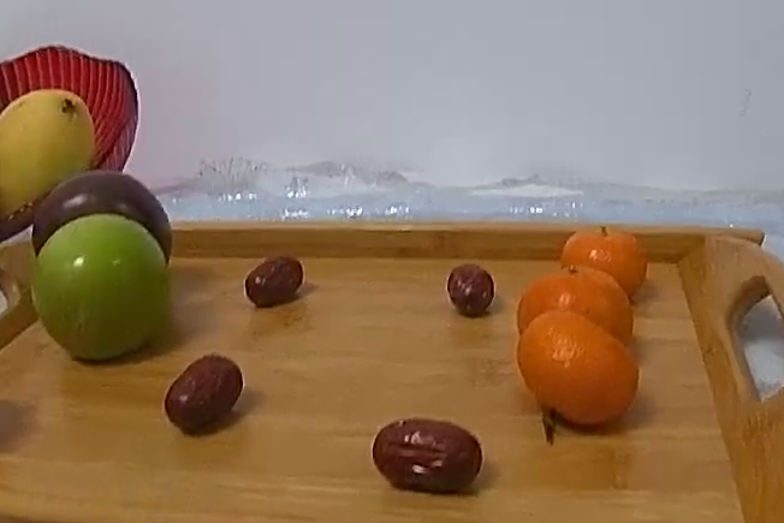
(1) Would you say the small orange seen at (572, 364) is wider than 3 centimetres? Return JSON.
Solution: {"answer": true}
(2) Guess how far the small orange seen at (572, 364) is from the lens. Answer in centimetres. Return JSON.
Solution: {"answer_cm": 28.2}
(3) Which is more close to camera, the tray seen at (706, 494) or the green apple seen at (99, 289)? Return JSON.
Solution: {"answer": "tray"}
